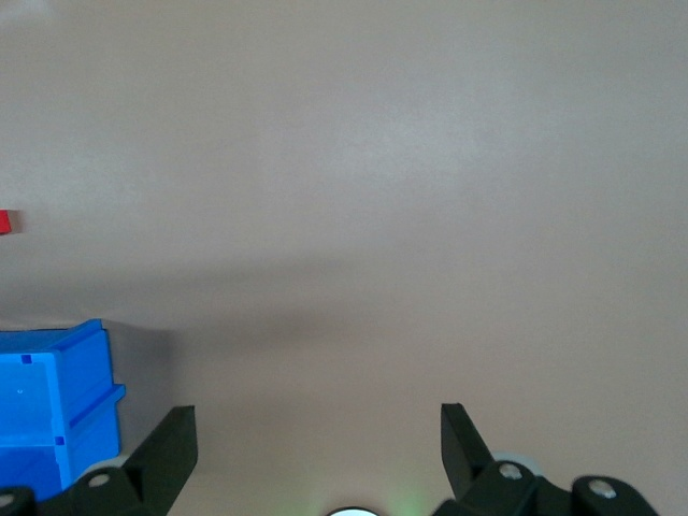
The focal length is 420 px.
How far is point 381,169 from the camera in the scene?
0.633 meters

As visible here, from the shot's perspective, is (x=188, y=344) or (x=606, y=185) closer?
(x=606, y=185)

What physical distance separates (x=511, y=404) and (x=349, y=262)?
36.0cm

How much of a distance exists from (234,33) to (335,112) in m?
0.186

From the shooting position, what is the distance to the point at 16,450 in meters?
0.709

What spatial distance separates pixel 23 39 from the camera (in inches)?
24.28

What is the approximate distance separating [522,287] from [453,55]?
0.368 meters

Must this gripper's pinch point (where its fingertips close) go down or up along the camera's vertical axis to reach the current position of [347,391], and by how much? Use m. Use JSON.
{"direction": "down", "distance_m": 0.161}

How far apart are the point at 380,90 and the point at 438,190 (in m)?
0.172

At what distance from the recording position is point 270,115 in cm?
62.5

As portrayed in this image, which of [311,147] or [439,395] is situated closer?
[311,147]

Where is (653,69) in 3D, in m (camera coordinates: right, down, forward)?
(0.445, -0.276, 0.598)

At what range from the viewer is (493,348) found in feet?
2.213

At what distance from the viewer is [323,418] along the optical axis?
70.4 cm

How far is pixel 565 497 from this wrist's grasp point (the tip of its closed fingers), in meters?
0.090

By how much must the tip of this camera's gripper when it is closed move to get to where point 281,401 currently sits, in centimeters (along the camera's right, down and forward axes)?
(-10.0, 18.0, 53.7)

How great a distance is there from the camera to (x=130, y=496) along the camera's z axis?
0.098m

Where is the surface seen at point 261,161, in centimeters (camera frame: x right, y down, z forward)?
(-13.0, -15.0, 63.6)

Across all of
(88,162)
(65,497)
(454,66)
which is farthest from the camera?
(88,162)

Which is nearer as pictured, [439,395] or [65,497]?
[65,497]

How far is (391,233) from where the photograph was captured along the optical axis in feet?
2.130

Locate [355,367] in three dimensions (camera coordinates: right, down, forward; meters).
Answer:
(0.014, 0.177, 0.687)

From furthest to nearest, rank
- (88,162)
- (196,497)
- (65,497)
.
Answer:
(196,497) → (88,162) → (65,497)

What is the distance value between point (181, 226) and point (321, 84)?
0.309 meters

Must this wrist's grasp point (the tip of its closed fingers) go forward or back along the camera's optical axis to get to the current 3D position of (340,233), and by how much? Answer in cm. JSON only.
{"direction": "forward", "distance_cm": 48.8}

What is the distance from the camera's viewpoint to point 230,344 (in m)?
0.687

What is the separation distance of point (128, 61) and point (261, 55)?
7.95 inches
